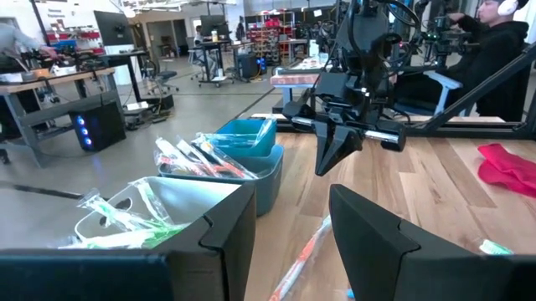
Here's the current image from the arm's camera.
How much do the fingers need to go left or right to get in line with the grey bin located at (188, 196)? 13.7 centimeters to the left
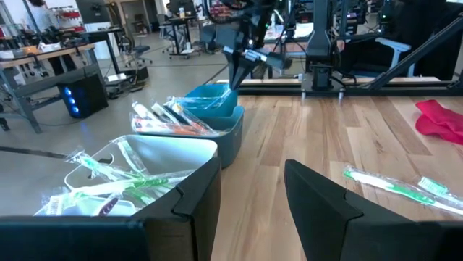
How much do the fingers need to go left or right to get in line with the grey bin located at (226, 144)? 2.3 centimeters to the left
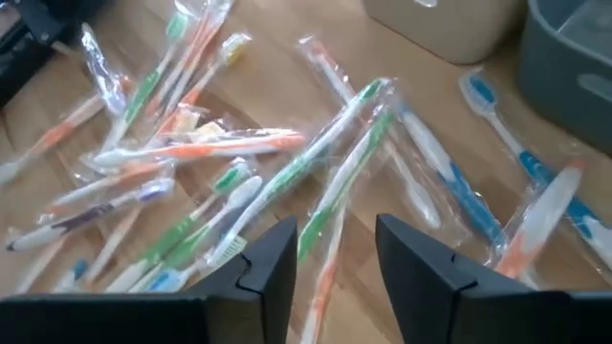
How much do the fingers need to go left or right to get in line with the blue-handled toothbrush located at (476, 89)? 10.2 centimeters to the right
